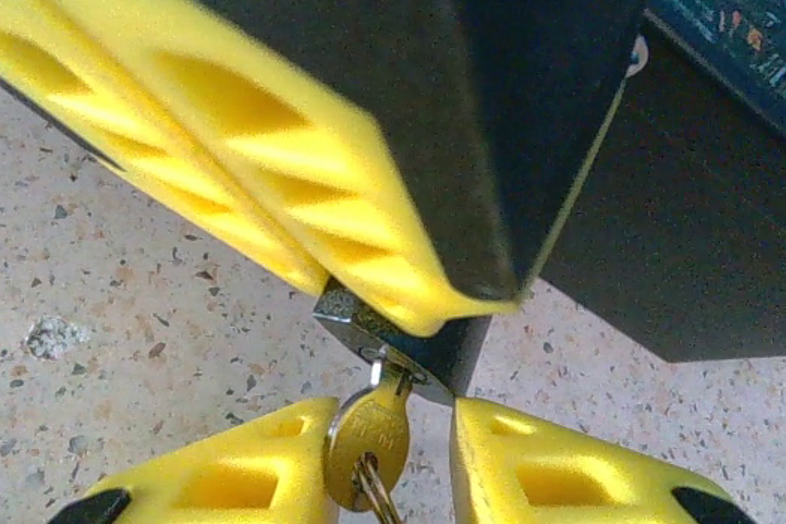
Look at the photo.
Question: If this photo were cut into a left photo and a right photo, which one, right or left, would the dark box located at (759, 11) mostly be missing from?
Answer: left

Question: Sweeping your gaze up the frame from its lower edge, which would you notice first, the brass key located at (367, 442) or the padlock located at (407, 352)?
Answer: the brass key

